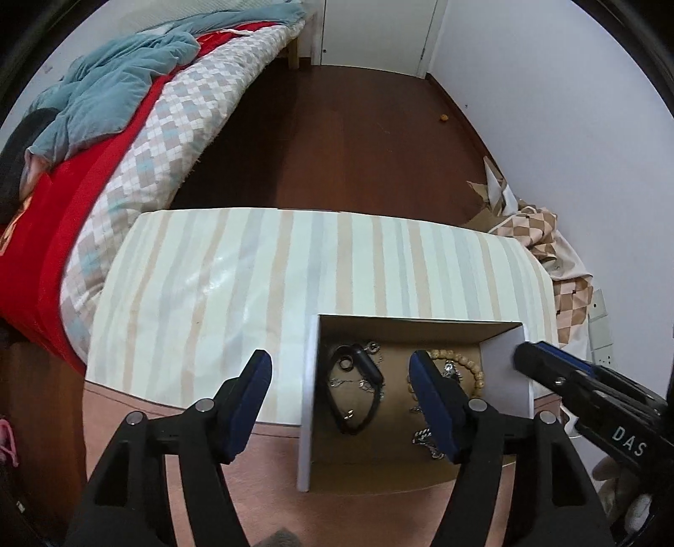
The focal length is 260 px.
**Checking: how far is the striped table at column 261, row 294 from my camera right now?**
241 millimeters

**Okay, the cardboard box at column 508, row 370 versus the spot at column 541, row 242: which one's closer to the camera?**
The cardboard box at column 508, row 370

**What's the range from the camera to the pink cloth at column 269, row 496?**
166 millimeters

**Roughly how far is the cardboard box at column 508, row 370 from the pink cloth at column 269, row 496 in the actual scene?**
241 millimeters

